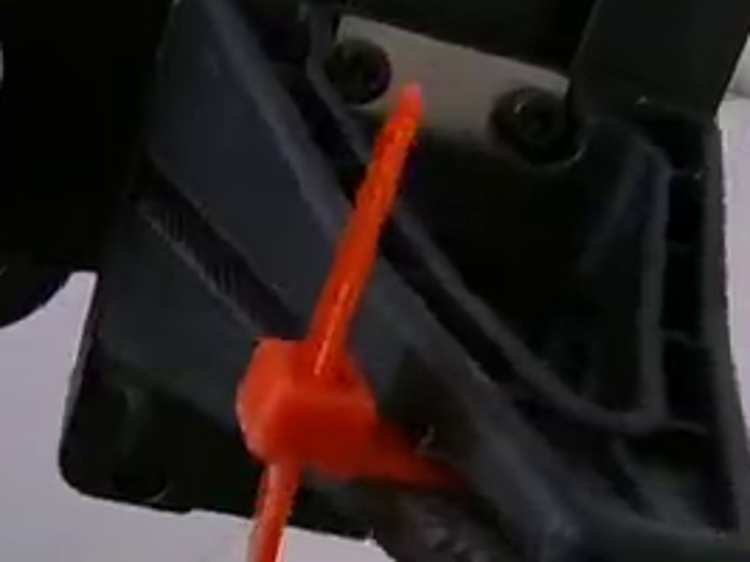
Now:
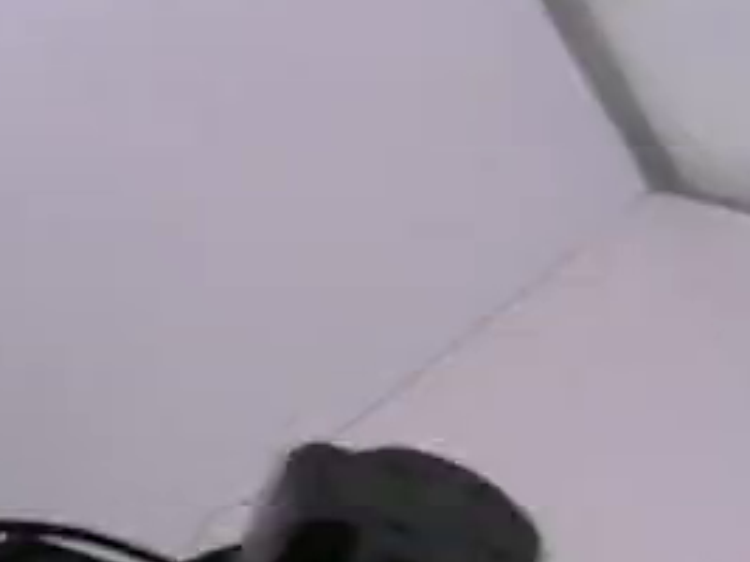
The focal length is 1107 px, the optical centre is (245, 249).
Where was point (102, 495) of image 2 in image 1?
hidden
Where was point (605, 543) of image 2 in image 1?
hidden
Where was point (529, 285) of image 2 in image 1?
hidden
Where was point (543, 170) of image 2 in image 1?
hidden
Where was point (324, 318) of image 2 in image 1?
hidden
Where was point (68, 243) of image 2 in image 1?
hidden
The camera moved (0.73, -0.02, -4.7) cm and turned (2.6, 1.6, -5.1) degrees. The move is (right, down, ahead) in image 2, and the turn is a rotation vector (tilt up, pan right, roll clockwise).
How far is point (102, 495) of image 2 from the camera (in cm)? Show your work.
In image 1: hidden, so can't triangulate
Depth: about 88.4 cm
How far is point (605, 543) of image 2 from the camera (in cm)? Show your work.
In image 1: hidden, so can't triangulate
Depth: about 62.3 cm
